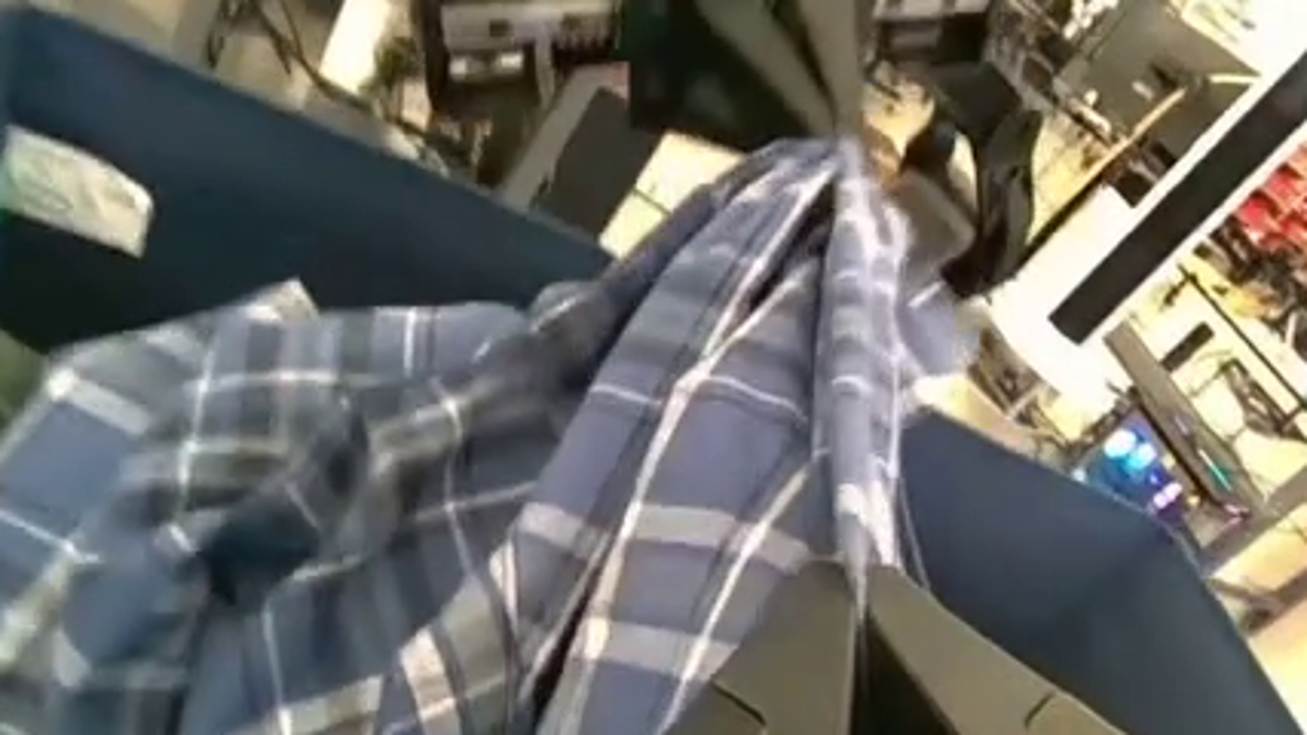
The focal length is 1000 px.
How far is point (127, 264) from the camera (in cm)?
39.4
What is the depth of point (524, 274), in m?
0.437
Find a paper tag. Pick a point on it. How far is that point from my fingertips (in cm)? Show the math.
Where the fingertips would meet: pixel (858, 607), depth ≈ 10.9 cm
Paper tag: pixel (47, 182), depth ≈ 37.4 cm
Ahead = object depth − fingertip depth = 37.4 − 10.9 = 26.5 cm
Right of the fingertips ≈ -28.1 cm
Down from the fingertips ≈ -11.5 cm
Distance = √(ahead² + right² + down²) = √(26.5² + (-28.1)² + (-11.5)²) = 40.3 cm
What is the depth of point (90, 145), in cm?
37.4
